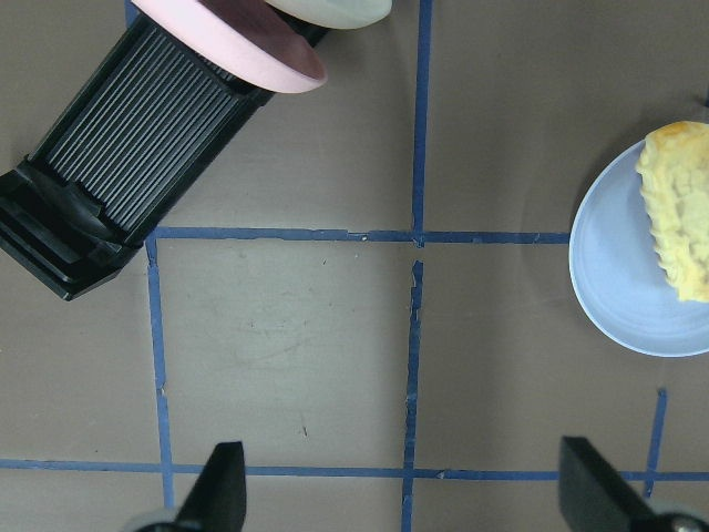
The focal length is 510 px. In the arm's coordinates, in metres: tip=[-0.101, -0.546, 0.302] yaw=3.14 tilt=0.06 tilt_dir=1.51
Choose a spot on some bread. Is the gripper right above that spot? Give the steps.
Bread: pixel (672, 163)
Going straight down, the gripper lands at: (374, 271)
Gap right in the picture: about 0.227 m
Gap up in the picture: about 0.088 m
Picture right, in the arm's axes = (cos(yaw), sin(yaw)) = (cos(3.14), sin(3.14)) = (-1.000, 0.002)
Picture up, in the arm's axes = (-sin(yaw), cos(yaw)) = (-0.002, -1.000)
Move = gap right * picture right + gap up * picture up = 0.227 * (-1.000, 0.002) + 0.088 * (-0.002, -1.000) = (-0.227, -0.088) m
New position = tip + move = (-0.101, -0.546) + (-0.227, -0.088) = (-0.328, -0.634) m
Length of the move = sqrt((-0.227)^2 + (-0.088)^2) = 0.243 m
Lined up (within 0.02 m)? 0.243 >= 0.02, so no
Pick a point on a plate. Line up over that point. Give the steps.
Plate: pixel (624, 293)
Going straight down, the gripper lands at: (374, 271)
Gap right in the picture: about 0.223 m
Gap up in the picture: about -0.025 m
Picture right, in the arm's axes = (cos(yaw), sin(yaw)) = (cos(3.14), sin(3.14)) = (-1.000, 0.002)
Picture up, in the arm's axes = (-sin(yaw), cos(yaw)) = (-0.002, -1.000)
Move = gap right * picture right + gap up * picture up = 0.223 * (-1.000, 0.002) + (-0.025) * (-0.002, -1.000) = (-0.223, 0.025) m
New position = tip + move = (-0.101, -0.546) + (-0.223, 0.025) = (-0.324, -0.521) m
Length of the move = sqrt((-0.223)^2 + 0.025^2) = 0.224 m
Already lined up (within 0.02 m)? 0.224 >= 0.02, so no
